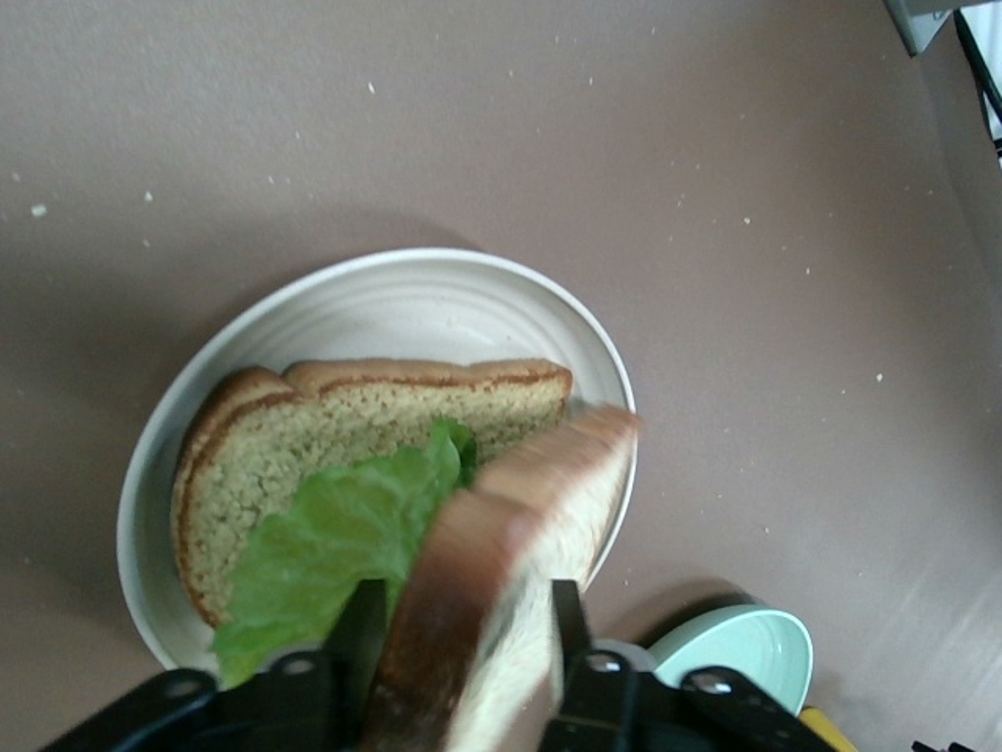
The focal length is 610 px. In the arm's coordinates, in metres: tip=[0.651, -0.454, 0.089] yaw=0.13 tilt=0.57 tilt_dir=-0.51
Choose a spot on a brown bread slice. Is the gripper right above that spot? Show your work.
Brown bread slice: pixel (315, 441)
Where the gripper would land: (468, 612)
Gap right in the image: about -0.024 m
Gap up in the image: about 0.027 m
Image right, in the arm's axes = (cos(yaw), sin(yaw)) = (cos(0.13), sin(0.13)) = (0.992, 0.130)
Image up, in the arm's axes = (-sin(yaw), cos(yaw)) = (-0.130, 0.992)
Move = gap right * image right + gap up * image up = -0.024 * (0.992, 0.130) + 0.027 * (-0.130, 0.992) = (-0.027, 0.024) m
New position = tip + move = (0.651, -0.454) + (-0.027, 0.024) = (0.624, -0.430) m
Distance to move = sqrt((-0.027)^2 + 0.024^2) = 0.036 m
Lined up (within 0.02 m)? 0.036 >= 0.02, so no
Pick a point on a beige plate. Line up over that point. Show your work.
Beige plate: pixel (393, 306)
Where the gripper would land: (468, 612)
Gap right in the image: about 0.012 m (measured parallel to the ground, though from here the point appears left of the landing spot)
Gap up in the image: about 0.063 m
Image right, in the arm's axes = (cos(yaw), sin(yaw)) = (cos(0.13), sin(0.13)) = (0.992, 0.130)
Image up, in the arm's axes = (-sin(yaw), cos(yaw)) = (-0.130, 0.992)
Move = gap right * image right + gap up * image up = 0.012 * (0.992, 0.130) + 0.063 * (-0.130, 0.992) = (0.004, 0.064) m
New position = tip + move = (0.651, -0.454) + (0.004, 0.064) = (0.655, -0.390) m
Distance to move = sqrt(0.004^2 + 0.064^2) = 0.064 m
Lined up already (within 0.02 m)? 0.064 >= 0.02, so no
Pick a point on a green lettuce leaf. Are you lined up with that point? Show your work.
Green lettuce leaf: pixel (337, 541)
Where the gripper would land: (468, 612)
Gap right in the image: about -0.027 m
Gap up in the image: about 0.013 m
Image right, in the arm's axes = (cos(yaw), sin(yaw)) = (cos(0.13), sin(0.13)) = (0.992, 0.130)
Image up, in the arm's axes = (-sin(yaw), cos(yaw)) = (-0.130, 0.992)
Move = gap right * image right + gap up * image up = -0.027 * (0.992, 0.130) + 0.013 * (-0.130, 0.992) = (-0.028, 0.009) m
New position = tip + move = (0.651, -0.454) + (-0.028, 0.009) = (0.623, -0.445) m
Distance to move = sqrt((-0.028)^2 + 0.009^2) = 0.029 m
Lined up (within 0.02 m)? 0.029 >= 0.02, so no
